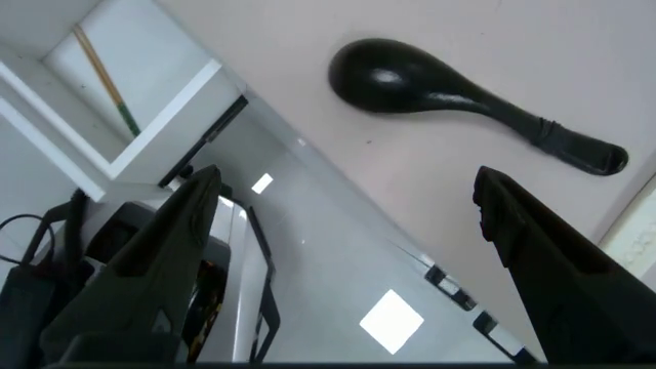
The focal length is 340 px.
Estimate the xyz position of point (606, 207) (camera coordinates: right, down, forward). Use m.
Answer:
(0.157, 0.012, 0.183)

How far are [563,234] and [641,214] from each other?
0.13 m

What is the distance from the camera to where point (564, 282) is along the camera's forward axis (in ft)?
0.25

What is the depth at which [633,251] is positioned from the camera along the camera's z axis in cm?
17.0

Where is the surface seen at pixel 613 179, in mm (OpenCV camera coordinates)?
(157, -4, 178)

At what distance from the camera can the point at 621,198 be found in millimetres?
175

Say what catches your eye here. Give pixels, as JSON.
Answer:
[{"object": "black spoon", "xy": [431, 87]}, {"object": "counter", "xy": [513, 41]}]

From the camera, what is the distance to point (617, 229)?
177 millimetres

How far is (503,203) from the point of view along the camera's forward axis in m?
0.10

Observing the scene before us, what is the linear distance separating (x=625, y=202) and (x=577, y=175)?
0.03 m

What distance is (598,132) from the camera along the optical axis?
18.3cm

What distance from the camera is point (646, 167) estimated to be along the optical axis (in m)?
0.16

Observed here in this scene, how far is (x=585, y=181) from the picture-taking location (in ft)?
0.64
